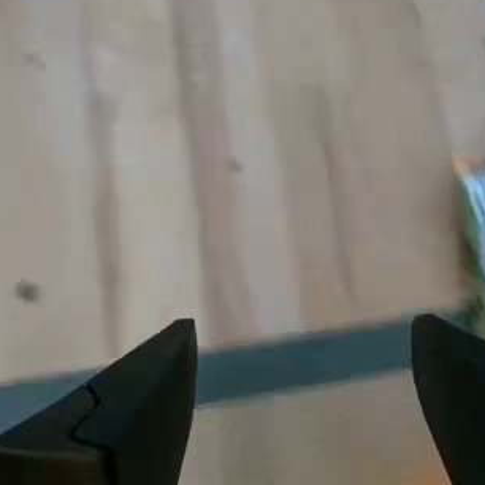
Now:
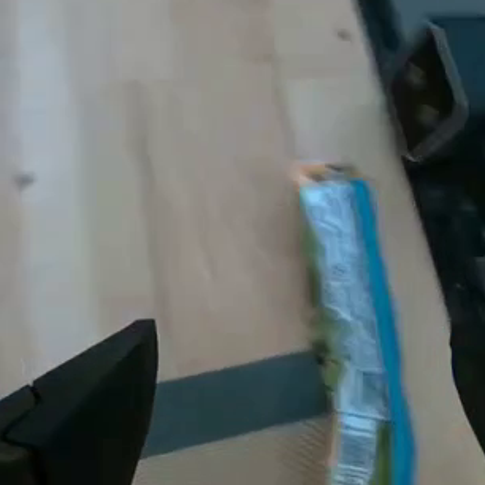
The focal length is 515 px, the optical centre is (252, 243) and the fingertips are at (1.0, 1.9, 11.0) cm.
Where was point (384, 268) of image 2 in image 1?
out of view
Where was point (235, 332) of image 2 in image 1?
[404, 290]
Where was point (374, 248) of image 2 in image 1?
out of view
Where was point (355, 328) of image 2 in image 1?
out of view
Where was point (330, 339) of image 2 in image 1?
[484, 297]
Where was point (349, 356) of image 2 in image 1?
out of view
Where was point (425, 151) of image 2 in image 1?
out of view
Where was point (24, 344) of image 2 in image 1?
[242, 295]
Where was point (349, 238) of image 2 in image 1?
out of view
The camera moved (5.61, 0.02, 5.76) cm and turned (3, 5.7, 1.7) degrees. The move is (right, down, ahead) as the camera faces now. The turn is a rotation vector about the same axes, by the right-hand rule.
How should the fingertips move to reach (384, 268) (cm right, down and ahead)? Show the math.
In image 1: out of view, so can't triangulate
Depth by eye ≈ 19.0 cm
Right of the camera = (x - centre x) * depth / focal length = (384 - 252) * 19.0 / 515 = 4.9 cm
Down from the camera = (y - centre y) * depth / focal length = (268 - 243) * 19.0 / 515 = 0.9 cm
Offset = (right, down, depth) - fingertips = (4.9, 0.9, 19.0) - (1.0, 1.9, 11.0) = (3.9, -1.0, 8.0) cm
Is that point where the fingertips would close? no
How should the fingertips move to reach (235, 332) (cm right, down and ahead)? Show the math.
In image 1: (404, 290)
Lens distortion: small
Without the rotation = (404, 290) rotated by (-3, -5.7, -1.7) degrees = (352, 312)
Shift in x = 352 - 235 = 117 px
Pixels from centre = 352 - 252 = 100 px
Depth = (focal length * move right - pixels from centre * move ahead) / shift = (515 * 5.61 - 100 * 5.76) / 117 = (2889.15 - 576) / 117 = 2313.15 / 117 = 19.8 cm
Right of the camera = (x - centre x) * depth / focal length = (235 - 252) * 19.8 / 515 = -0.7 cm
Down from the camera = (y - centre y) * depth / focal length = (332 - 243) * 19.8 / 515 = 3.4 cm
Offset = (right, down, depth) - fingertips = (-0.7, 3.4, 19.8) - (1.0, 1.9, 11.0) = (-1.7, 1.5, 8.8) cm
Is that point where the fingertips would close? no
